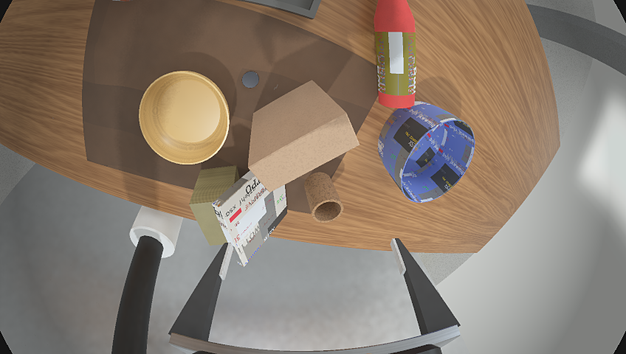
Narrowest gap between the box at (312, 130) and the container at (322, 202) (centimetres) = 8.7 cm
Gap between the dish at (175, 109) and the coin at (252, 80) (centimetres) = 2.5 cm
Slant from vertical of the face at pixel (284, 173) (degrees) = 90°
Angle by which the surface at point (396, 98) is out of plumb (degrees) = 59°
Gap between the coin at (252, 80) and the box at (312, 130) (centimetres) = 2.5 cm
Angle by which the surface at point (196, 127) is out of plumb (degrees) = 90°
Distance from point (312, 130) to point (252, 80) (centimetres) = 11.9 cm
